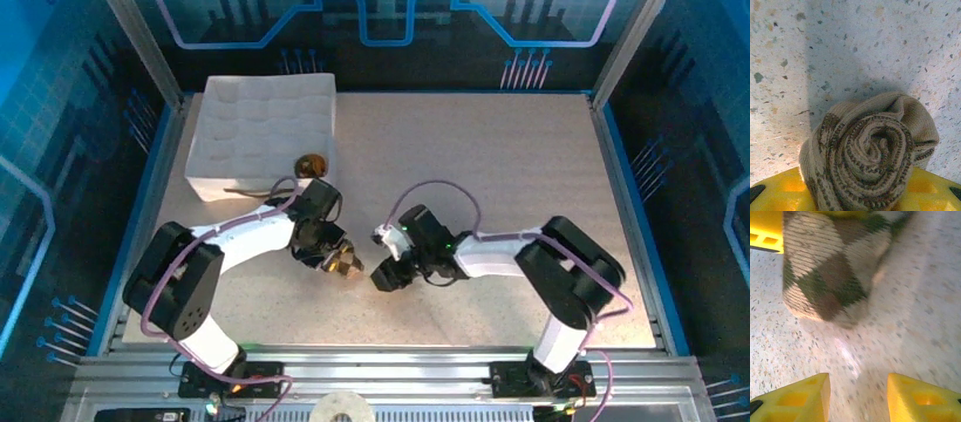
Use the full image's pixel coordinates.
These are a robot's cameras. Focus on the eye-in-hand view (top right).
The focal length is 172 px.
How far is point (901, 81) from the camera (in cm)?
8.9
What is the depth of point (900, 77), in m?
0.087
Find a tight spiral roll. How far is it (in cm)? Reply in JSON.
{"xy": [876, 149], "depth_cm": 7.2}
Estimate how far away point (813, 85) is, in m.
0.076
